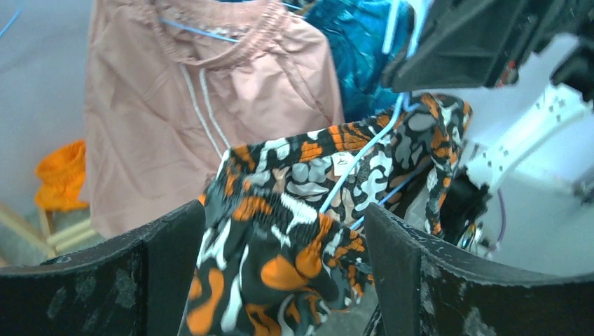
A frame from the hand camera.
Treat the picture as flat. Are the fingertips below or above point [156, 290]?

In the picture, the fingertips are above point [156, 290].

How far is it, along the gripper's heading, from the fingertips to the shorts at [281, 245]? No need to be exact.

Around 1 cm to go.

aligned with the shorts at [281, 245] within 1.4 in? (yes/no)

no

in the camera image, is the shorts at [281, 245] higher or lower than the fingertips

In the camera image, the shorts at [281, 245] appears lower than the fingertips.

